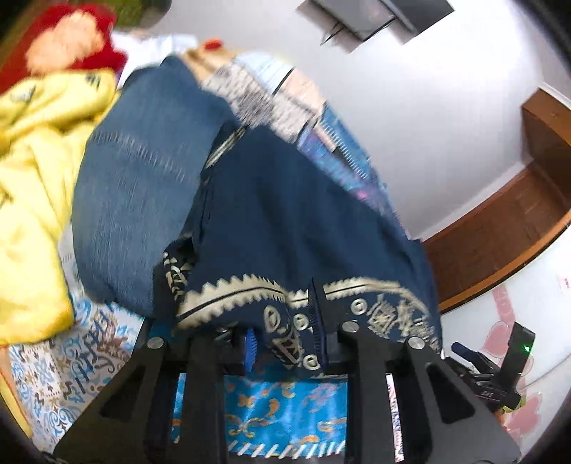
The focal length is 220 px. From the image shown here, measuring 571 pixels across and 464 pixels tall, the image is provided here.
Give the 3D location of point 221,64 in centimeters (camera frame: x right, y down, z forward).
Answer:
(-12.6, -32.0, 32.3)

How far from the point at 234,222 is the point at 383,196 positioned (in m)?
0.569

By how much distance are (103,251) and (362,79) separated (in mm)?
1453

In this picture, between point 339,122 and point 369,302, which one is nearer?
point 369,302

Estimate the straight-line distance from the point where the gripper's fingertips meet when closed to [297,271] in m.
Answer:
0.044

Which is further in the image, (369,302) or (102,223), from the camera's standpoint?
(369,302)

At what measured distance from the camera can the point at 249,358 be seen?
0.070 m

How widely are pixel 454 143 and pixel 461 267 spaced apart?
110.7cm

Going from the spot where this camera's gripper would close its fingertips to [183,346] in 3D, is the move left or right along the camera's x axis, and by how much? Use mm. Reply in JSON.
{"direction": "left", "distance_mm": 39}

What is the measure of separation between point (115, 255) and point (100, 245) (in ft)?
0.043

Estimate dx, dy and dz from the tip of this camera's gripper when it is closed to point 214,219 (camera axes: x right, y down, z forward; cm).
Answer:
(-4.7, -4.1, 0.9)

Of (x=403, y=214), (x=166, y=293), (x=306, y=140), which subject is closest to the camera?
(x=166, y=293)

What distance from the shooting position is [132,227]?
0.129 metres

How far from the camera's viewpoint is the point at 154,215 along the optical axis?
14.6cm

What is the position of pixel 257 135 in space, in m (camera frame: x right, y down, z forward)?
(-0.027, -0.089, 0.195)

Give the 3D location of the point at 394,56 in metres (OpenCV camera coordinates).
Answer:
(0.653, -1.049, 0.896)

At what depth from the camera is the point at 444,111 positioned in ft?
3.617

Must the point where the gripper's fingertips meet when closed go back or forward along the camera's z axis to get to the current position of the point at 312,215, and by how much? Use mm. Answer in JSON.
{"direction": "forward", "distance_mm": 73}

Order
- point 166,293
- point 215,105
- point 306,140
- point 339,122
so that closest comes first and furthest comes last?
1. point 166,293
2. point 215,105
3. point 306,140
4. point 339,122

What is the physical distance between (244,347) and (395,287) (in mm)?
190

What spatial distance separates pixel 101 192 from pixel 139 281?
7.1cm

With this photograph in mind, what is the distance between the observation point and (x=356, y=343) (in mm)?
67

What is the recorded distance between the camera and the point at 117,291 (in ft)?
0.365

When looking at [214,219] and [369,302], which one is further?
[369,302]

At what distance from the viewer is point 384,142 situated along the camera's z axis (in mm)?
1375

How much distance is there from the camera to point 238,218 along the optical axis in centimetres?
15.3

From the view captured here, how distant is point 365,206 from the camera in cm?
26.1
